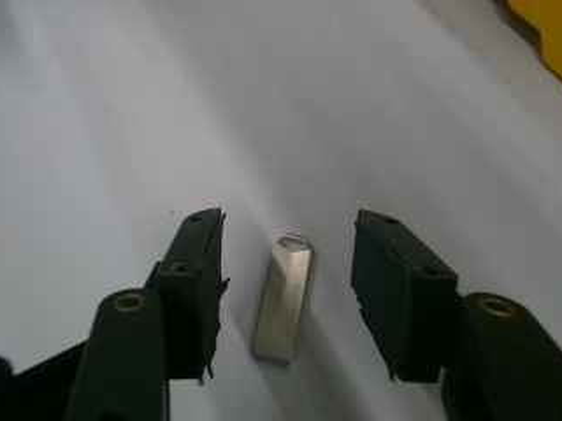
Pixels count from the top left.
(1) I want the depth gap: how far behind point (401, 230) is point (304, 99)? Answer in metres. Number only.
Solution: 0.066
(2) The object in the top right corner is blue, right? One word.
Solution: Yellow
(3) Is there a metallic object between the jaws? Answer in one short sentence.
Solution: Yes, a metallic object lies between the jaws.
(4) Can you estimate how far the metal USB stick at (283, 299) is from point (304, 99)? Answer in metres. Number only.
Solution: 0.080
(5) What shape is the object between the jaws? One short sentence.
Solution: It is a long, narrow bar with a tapered end.
